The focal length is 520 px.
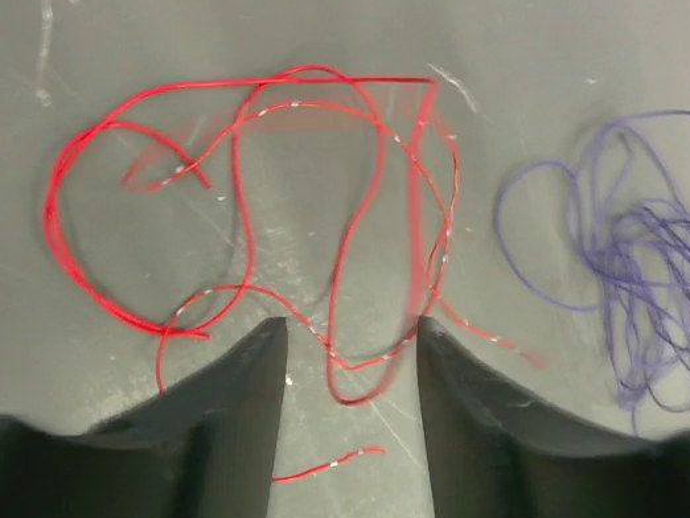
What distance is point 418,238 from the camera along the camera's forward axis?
0.907ft

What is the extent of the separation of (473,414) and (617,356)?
0.350 metres

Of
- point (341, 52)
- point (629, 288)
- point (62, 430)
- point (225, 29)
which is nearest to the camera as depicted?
point (62, 430)

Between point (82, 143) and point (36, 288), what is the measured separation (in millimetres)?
57

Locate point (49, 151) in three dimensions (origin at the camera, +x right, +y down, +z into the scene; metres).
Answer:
(-0.108, -0.040, 0.188)

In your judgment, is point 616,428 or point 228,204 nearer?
point 228,204

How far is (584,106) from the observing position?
1.111 feet

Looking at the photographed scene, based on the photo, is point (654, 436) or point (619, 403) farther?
point (654, 436)

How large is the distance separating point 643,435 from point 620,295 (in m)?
0.120

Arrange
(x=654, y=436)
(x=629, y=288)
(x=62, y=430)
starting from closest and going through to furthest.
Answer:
(x=62, y=430), (x=629, y=288), (x=654, y=436)

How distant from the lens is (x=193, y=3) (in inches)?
8.29

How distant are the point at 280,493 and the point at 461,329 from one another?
0.132 m

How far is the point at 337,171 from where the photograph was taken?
9.81 inches

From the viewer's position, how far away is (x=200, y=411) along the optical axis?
0.265 feet

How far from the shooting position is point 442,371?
104mm

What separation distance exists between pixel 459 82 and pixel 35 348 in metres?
0.239

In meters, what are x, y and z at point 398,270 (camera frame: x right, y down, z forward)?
(0.028, 0.006, 0.271)

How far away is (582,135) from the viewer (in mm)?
339

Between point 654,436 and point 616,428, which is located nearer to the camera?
point 616,428

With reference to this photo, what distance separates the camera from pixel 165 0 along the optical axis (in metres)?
0.205

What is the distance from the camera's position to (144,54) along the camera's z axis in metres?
0.203

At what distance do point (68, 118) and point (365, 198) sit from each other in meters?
0.134

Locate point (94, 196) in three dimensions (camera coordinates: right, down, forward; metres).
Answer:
(-0.096, -0.024, 0.197)
